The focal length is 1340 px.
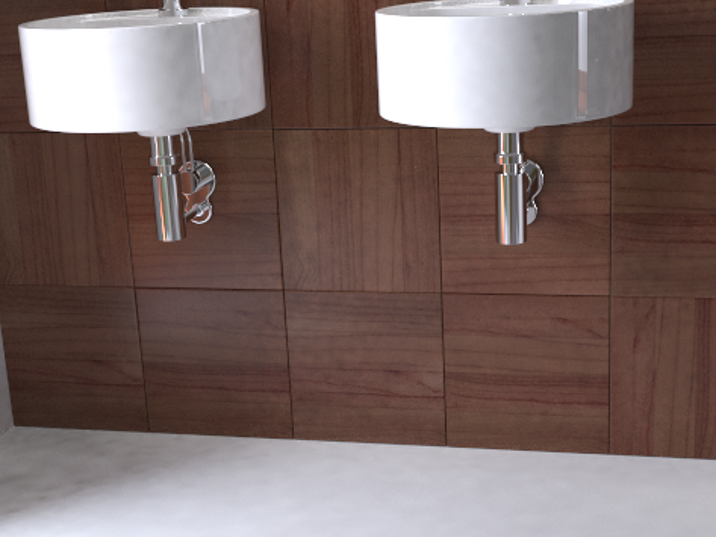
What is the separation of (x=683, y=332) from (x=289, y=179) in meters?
0.79

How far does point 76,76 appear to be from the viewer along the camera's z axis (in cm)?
218

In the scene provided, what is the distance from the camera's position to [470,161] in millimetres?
2488

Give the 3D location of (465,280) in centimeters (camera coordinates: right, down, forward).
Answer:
(20, 2, 255)

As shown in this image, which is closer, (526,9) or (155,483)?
(526,9)

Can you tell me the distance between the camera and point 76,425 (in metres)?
2.84

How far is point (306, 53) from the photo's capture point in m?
2.51

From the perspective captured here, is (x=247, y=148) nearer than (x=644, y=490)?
No

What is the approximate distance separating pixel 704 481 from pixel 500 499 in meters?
0.38

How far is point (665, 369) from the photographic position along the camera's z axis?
98.5 inches

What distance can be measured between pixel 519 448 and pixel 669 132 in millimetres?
674

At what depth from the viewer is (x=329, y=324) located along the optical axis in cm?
264

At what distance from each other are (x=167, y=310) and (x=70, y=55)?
692mm

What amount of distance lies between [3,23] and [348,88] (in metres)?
0.70

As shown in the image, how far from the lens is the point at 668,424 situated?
2.53 meters

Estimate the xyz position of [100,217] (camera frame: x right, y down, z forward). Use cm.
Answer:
(-52, -10, 269)

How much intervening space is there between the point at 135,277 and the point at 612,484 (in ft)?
3.36

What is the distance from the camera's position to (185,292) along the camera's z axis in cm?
269

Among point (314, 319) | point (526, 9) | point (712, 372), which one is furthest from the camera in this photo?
point (314, 319)

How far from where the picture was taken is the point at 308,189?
2.58m

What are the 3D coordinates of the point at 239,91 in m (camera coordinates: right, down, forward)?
(-0.20, -0.30, 2.27)

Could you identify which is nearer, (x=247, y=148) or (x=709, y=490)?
(x=709, y=490)

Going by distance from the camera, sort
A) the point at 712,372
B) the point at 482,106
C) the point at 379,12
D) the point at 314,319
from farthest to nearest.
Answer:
the point at 314,319 > the point at 712,372 > the point at 379,12 > the point at 482,106
